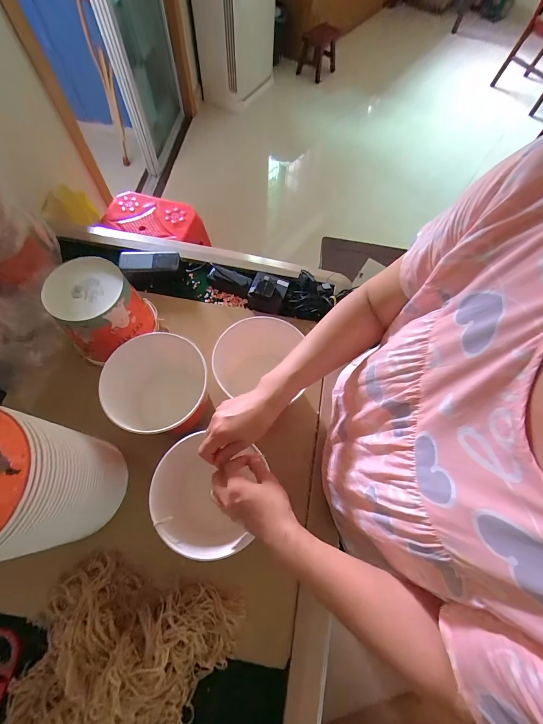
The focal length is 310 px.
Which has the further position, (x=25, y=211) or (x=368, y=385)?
(x=25, y=211)

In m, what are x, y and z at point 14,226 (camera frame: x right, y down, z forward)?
(-0.464, -0.244, 0.560)

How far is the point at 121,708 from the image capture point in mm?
366

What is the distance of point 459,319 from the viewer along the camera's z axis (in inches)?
10.40

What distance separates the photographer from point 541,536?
0.607 feet

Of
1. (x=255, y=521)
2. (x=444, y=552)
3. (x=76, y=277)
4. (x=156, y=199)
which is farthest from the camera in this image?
(x=156, y=199)

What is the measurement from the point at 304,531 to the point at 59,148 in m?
1.52

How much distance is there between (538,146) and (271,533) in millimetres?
413

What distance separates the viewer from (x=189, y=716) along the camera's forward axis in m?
0.44

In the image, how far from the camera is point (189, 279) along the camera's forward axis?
0.73 m

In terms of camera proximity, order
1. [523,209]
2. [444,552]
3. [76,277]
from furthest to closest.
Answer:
[76,277], [444,552], [523,209]

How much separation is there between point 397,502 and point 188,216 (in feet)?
3.45

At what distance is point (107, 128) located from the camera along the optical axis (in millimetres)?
2038

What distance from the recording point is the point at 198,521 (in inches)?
20.20

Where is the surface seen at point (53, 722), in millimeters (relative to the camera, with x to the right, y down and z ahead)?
(-288, 475, 409)

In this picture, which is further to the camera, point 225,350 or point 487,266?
point 225,350

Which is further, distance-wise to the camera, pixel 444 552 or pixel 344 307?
pixel 344 307

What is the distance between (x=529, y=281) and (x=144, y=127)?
8.489 feet

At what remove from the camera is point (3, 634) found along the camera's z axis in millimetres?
466

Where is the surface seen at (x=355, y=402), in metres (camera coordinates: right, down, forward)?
(0.115, 0.056, 0.424)

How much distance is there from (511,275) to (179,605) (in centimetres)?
57.0

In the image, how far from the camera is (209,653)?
452 mm

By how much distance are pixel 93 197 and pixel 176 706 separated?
1.62 meters
